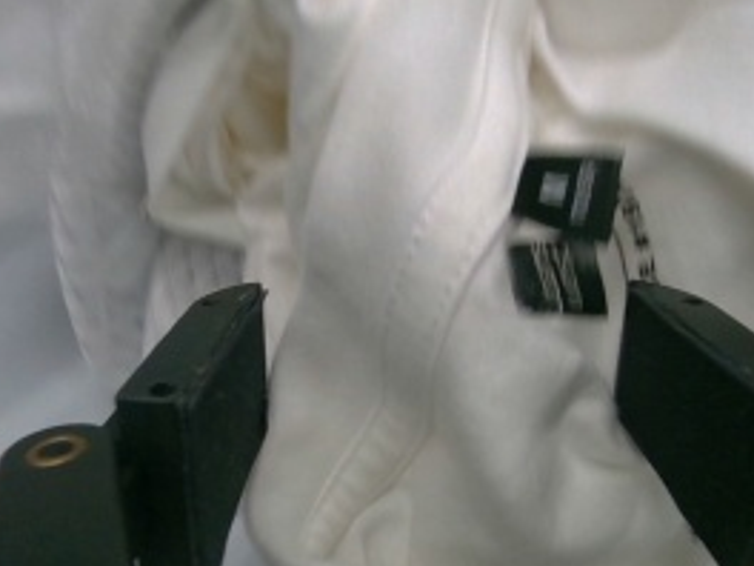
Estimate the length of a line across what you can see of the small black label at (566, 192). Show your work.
Physical span ≈ 1.2 cm
Edge pixels: (561, 229), (572, 155)
Apparent span = √((572 - 561)² + (229 - 155)²) = 75 px
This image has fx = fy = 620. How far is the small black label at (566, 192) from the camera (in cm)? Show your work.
Depth = focal length × physical span / apparent span = 620 × 1.2 / 75 = 9.9 cm
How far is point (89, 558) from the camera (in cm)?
4.9
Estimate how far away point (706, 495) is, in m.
0.073
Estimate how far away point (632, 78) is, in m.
0.101
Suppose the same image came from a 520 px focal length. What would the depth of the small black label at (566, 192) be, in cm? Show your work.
Depth = focal length × physical span / apparent span = 520 × 1.2 / 75 = 8.3 cm
